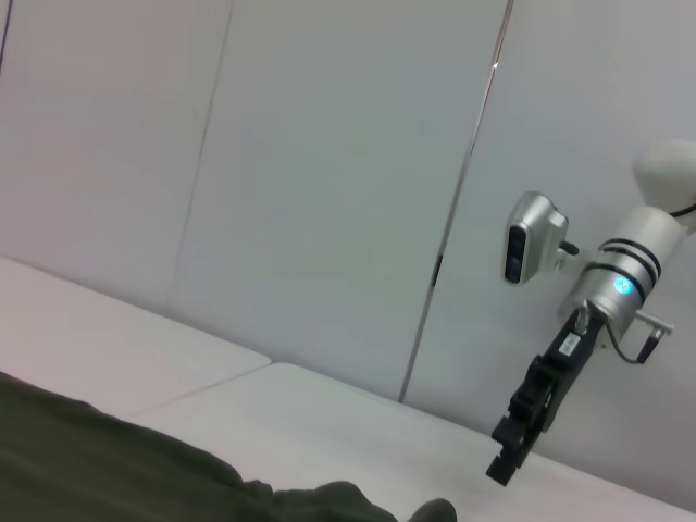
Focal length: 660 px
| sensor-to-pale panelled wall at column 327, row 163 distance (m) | 0.873 |
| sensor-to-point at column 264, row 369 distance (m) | 0.837 |
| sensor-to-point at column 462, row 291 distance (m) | 0.821 |
